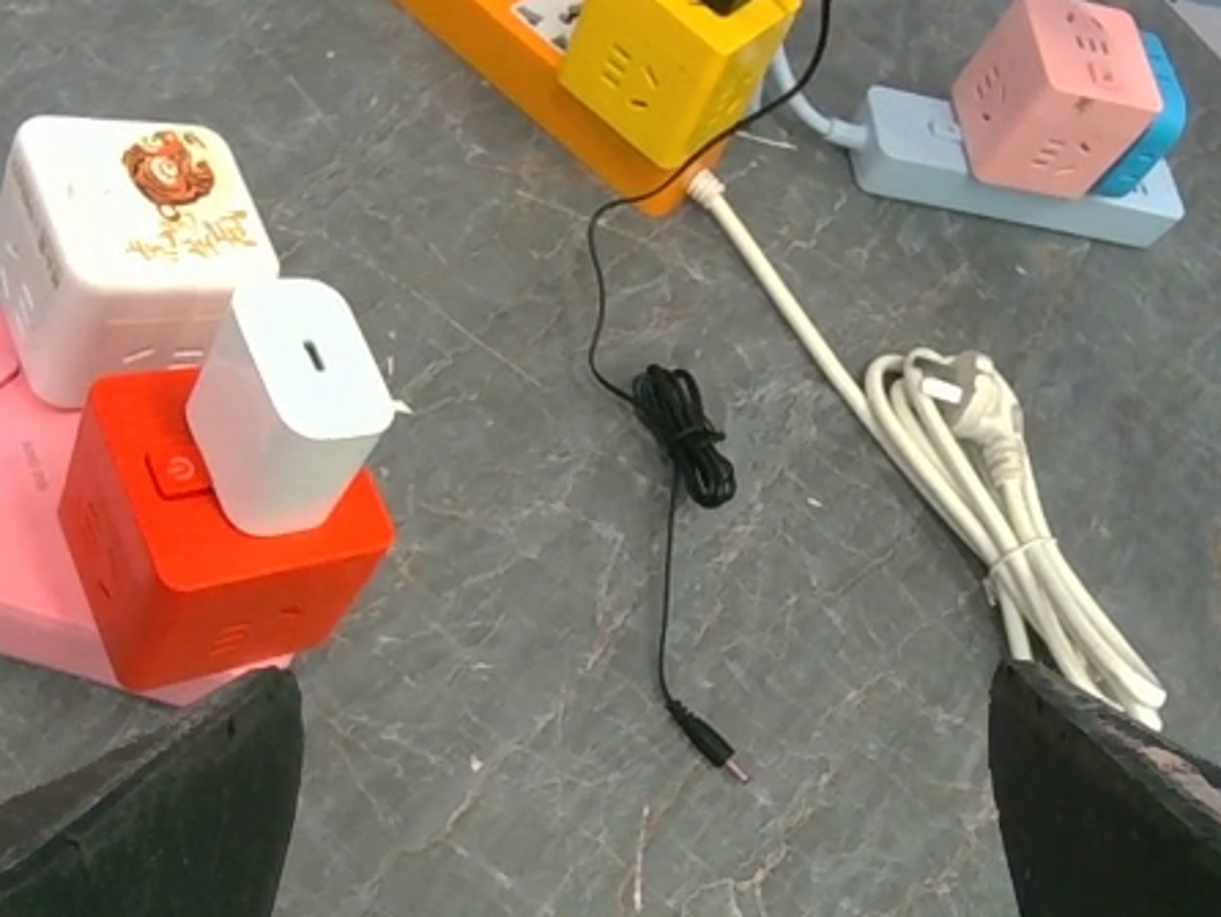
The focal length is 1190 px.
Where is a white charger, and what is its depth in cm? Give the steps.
Location: (297, 403)
Opposite edges: (230, 301), (336, 502)
Span in pixels = √((336 − 230)² + (502 − 301)²) = 227 px
Actual span ≈ 4.9 cm
Depth = focal length × actual span ÷ span in pixels = 1190 × 4.9 ÷ 227 = 25.7 cm
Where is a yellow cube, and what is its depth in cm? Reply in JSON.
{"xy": [672, 47], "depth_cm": 42.0}
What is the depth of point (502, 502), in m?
0.408
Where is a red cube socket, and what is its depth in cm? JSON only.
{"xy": [203, 540], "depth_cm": 26.9}
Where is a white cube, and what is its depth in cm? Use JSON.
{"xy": [124, 253], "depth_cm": 29.5}
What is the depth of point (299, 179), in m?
0.438
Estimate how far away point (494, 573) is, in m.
0.395
